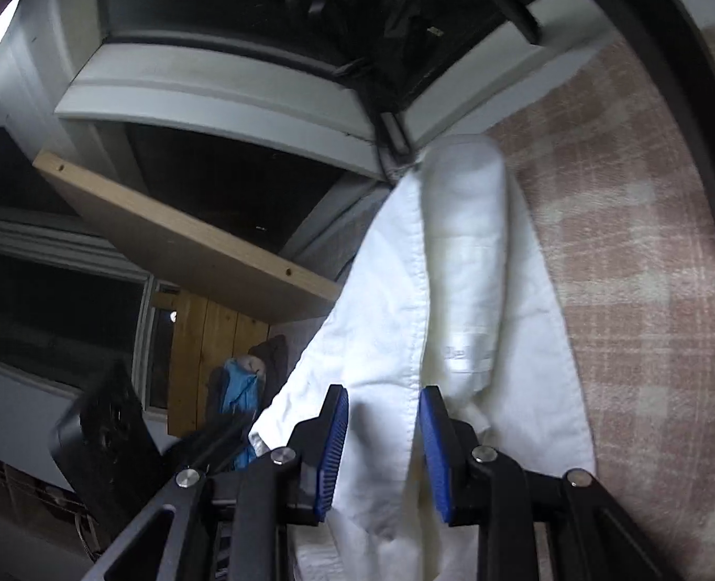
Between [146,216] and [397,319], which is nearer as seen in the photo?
[397,319]

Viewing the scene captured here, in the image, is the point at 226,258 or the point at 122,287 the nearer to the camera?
the point at 226,258

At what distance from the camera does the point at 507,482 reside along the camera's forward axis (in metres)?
0.059

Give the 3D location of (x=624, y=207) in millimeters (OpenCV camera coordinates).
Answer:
(118, -40, 104)

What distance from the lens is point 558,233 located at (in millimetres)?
141

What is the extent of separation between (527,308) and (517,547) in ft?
0.409

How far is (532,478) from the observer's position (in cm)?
6.3

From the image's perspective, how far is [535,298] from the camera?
5.60 inches

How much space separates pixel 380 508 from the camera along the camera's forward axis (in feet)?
0.379

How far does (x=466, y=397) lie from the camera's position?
127mm

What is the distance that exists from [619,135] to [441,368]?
0.147m

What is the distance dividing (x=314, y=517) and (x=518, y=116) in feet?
0.792

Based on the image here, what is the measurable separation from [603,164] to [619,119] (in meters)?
0.029

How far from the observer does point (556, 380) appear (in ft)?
0.402

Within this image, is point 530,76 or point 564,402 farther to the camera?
point 530,76

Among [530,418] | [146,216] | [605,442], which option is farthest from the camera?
[146,216]

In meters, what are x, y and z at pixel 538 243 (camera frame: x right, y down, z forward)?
(0.094, -0.026, 0.149)

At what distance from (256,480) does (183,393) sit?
0.849 meters

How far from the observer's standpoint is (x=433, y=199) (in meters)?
0.144

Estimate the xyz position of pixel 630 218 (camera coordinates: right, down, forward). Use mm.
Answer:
(119, -35, 101)

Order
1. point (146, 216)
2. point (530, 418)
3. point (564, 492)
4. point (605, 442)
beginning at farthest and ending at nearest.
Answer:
point (146, 216) → point (530, 418) → point (605, 442) → point (564, 492)

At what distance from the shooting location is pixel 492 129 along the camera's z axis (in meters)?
0.202

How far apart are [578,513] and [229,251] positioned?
302mm
